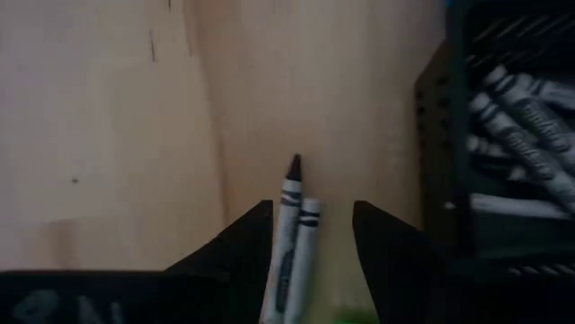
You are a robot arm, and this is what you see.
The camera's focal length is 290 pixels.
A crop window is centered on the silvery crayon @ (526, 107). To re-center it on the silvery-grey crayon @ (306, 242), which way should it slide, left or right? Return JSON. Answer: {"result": "left"}
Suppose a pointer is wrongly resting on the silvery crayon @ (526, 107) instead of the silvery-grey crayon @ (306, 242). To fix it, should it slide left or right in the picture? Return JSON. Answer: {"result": "left"}
